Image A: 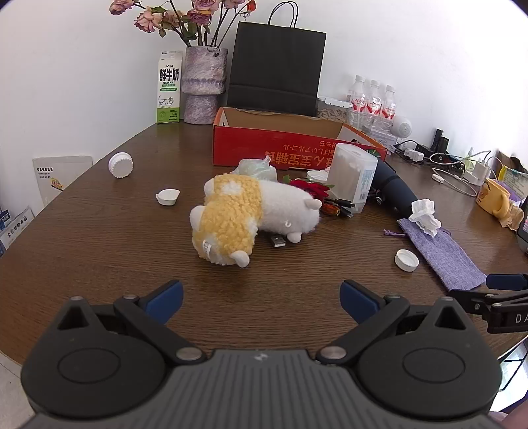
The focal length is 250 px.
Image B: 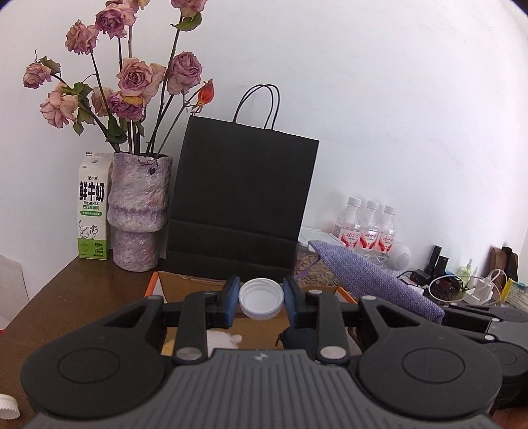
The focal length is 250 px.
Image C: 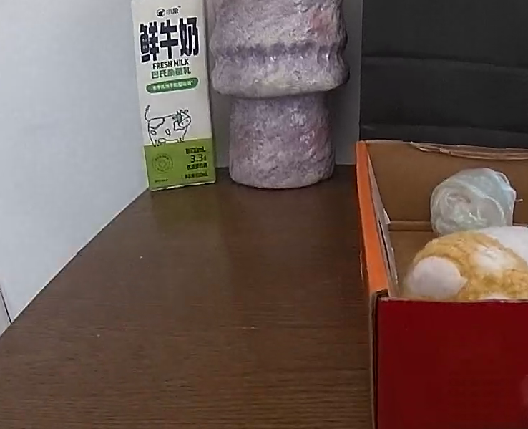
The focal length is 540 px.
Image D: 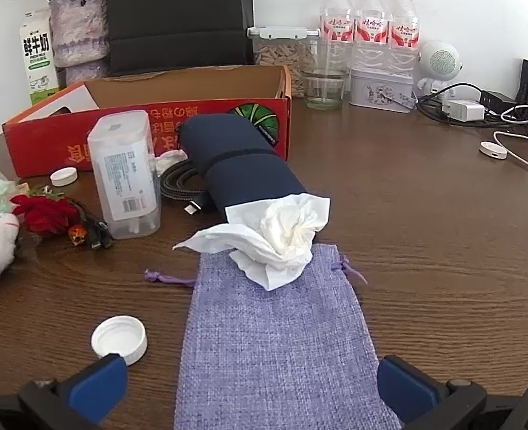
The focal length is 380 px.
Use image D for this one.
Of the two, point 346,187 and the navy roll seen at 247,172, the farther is point 346,187.
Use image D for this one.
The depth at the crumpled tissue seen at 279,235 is 22.5 centimetres.
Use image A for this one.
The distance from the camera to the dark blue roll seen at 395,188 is 33.4 centimetres.
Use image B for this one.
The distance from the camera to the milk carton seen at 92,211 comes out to 42.8 centimetres.
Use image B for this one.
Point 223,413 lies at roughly 3.8 centimetres from the camera.
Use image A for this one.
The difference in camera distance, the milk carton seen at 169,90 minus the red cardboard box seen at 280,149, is 22.1 centimetres.
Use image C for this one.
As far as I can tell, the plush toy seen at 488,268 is 22.4 centimetres from the camera.
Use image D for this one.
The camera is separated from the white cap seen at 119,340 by 18.4 centimetres.
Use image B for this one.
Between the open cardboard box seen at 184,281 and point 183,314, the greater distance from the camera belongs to the open cardboard box seen at 184,281.
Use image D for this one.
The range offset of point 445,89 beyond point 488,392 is 48.8 centimetres.
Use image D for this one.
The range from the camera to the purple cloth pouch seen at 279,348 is 18.7 centimetres.
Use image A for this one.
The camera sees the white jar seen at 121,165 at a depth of 32.7 centimetres.
